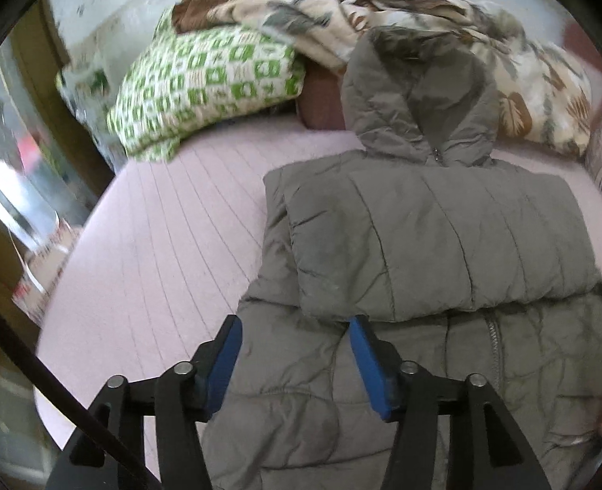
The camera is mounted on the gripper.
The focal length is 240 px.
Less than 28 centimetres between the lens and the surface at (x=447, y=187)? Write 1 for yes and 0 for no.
1
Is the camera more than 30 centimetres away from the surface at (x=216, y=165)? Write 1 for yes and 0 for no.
1
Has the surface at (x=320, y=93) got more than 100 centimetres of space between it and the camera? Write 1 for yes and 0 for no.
0
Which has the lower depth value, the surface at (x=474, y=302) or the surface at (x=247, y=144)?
the surface at (x=474, y=302)
